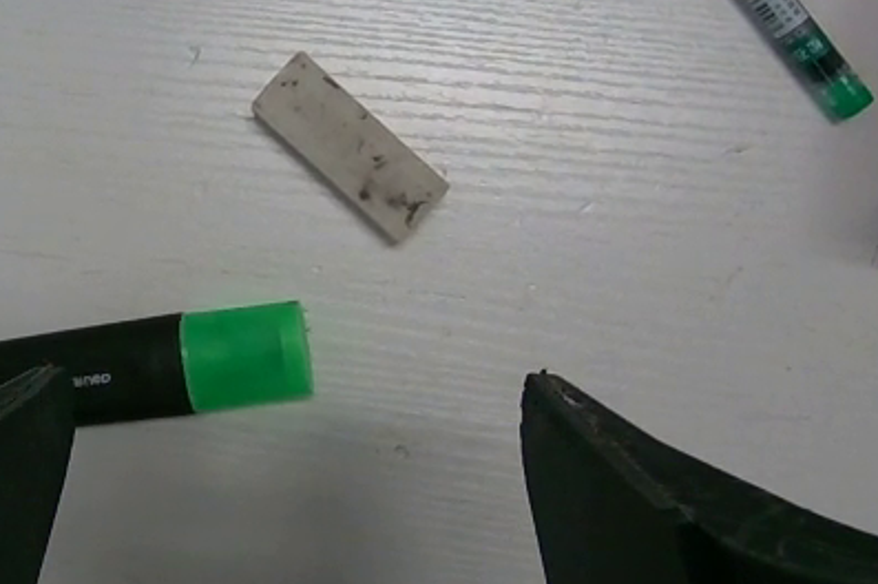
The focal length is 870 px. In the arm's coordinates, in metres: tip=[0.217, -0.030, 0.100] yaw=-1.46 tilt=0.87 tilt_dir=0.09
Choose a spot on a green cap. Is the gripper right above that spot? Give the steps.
Green cap: pixel (248, 352)
Spot straight below the gripper: (301, 352)
Offset right in the image ~ -0.014 m
Offset up in the image ~ 0.001 m
Image right, in the arm's axes = (cos(yaw), sin(yaw)) = (cos(-1.46), sin(-1.46)) = (0.111, -0.994)
Image up, in the arm's axes = (-sin(yaw), cos(yaw)) = (0.994, 0.111)
Move = offset right * image right + offset up * image up = -0.014 * (0.111, -0.994) + 0.001 * (0.994, 0.111) = (-0.001, 0.014) m
Target = tip + move = (0.217, -0.030) + (-0.001, 0.014) = (0.216, -0.016) m
Distance to move = sqrt((-0.001)**2 + 0.014**2) = 0.014 m
Lined up (within 0.02 m)? 0.014 < 0.02, so yes
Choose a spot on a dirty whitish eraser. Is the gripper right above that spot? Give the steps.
Dirty whitish eraser: pixel (304, 107)
Spot straight below the gripper: (301, 352)
Offset right in the image ~ 0.001 m
Offset up in the image ~ 0.064 m
Image right, in the arm's axes = (cos(yaw), sin(yaw)) = (cos(-1.46), sin(-1.46)) = (0.111, -0.994)
Image up, in the arm's axes = (-sin(yaw), cos(yaw)) = (0.994, 0.111)
Move = offset right * image right + offset up * image up = 0.001 * (0.111, -0.994) + 0.064 * (0.994, 0.111) = (0.064, 0.006) m
Target = tip + move = (0.217, -0.030) + (0.064, 0.006) = (0.281, -0.024) m
Distance to move = sqrt(0.064**2 + 0.006**2) = 0.064 m
Lined up (within 0.02 m)? 0.064 >= 0.02, so no
